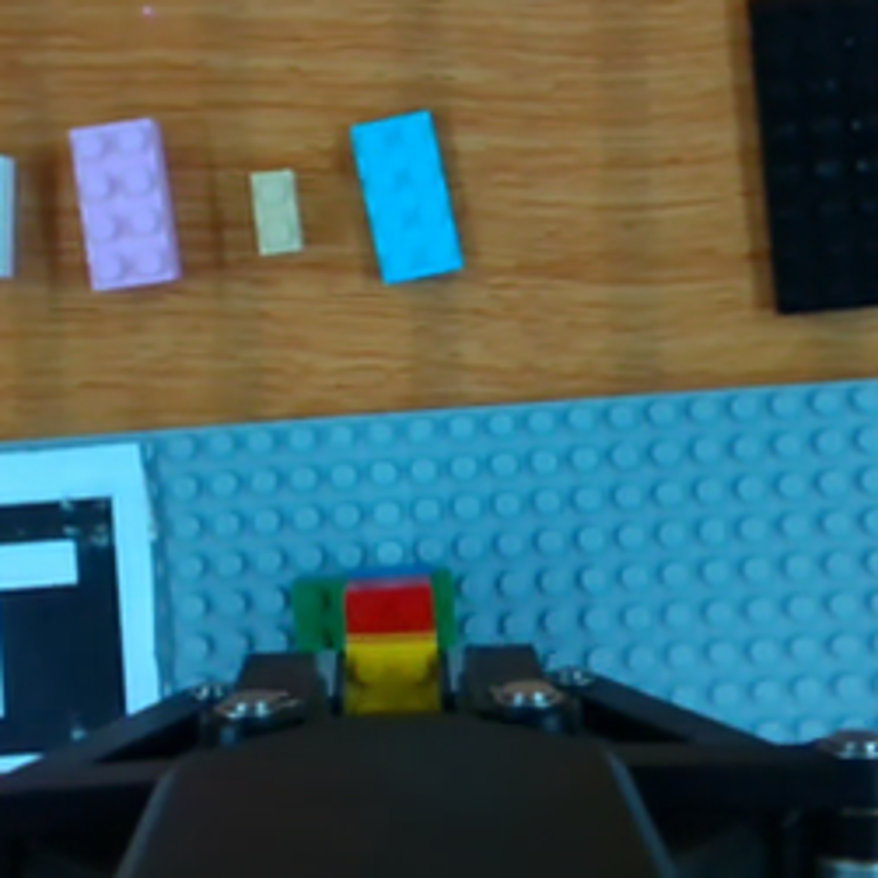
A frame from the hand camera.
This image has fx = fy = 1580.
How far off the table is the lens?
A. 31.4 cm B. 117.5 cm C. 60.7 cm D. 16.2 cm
A. 31.4 cm
